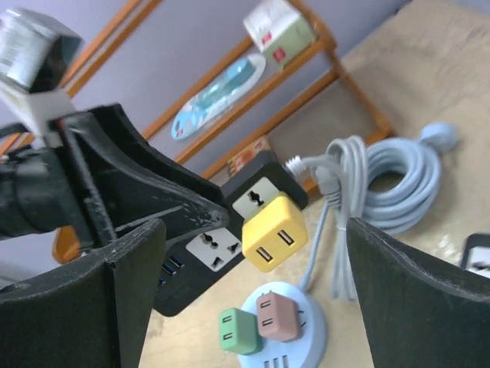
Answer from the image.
Input: Suppose a depth-based mist overlay is applied to the picture. Which of the yellow plug near (274,231) or the dark green plug near (240,340) would be hidden more by the mist?
a: the yellow plug
b: the dark green plug
Output: b
Input: A time-of-flight sensor at the camera times light round trips. Which gives the longer round trip: the dark green plug near (240,340) or the yellow plug near (274,231)?
a: the dark green plug
b: the yellow plug
Output: a
